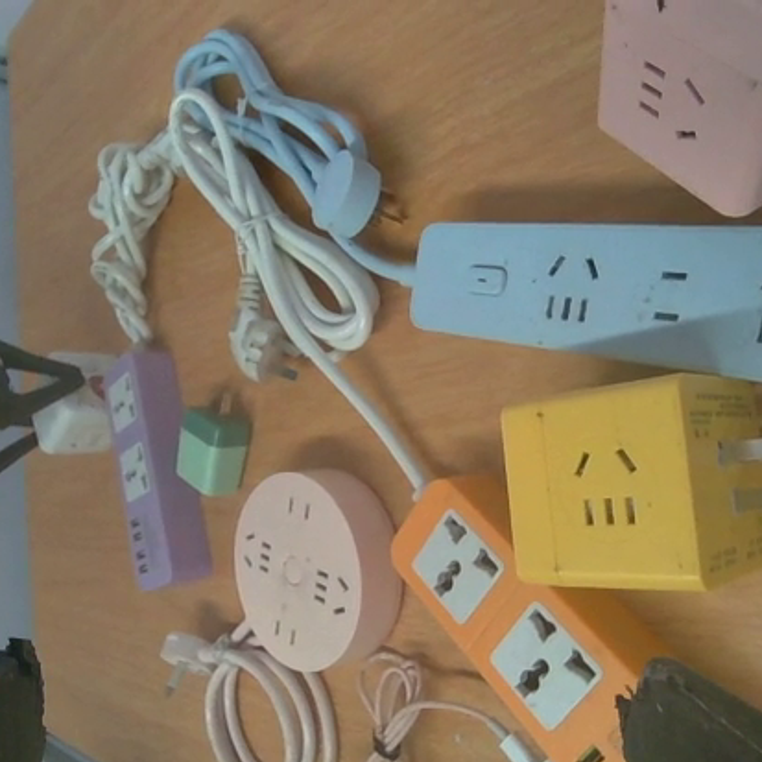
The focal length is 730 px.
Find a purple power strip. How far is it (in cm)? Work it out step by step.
Position in the image: (163, 508)
Opposite edges: (135, 353), (176, 582)
Span in pixels = sqrt((176 - 135)^2 + (582 - 353)^2) = 233 px
Actual span ≈ 15.4 cm
Distance = focal length * actual span / span in pixels = 730 * 15.4 / 233 = 48.2 cm
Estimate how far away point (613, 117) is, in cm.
21.9
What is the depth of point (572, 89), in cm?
27.6
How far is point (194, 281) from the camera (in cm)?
48.1
